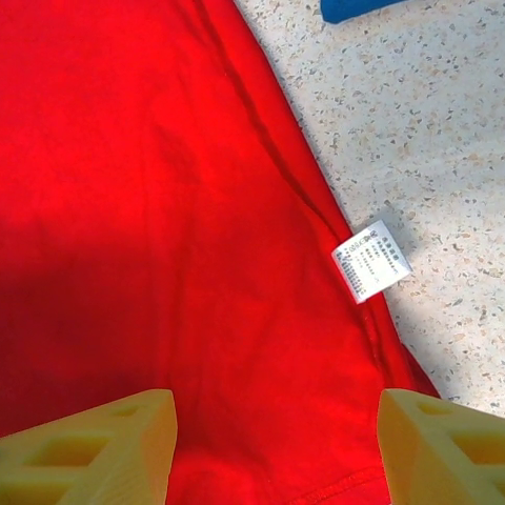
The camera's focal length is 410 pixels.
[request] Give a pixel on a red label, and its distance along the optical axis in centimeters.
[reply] No red label in view
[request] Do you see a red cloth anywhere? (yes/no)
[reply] Yes
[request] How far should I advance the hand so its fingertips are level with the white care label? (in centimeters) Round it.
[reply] 11
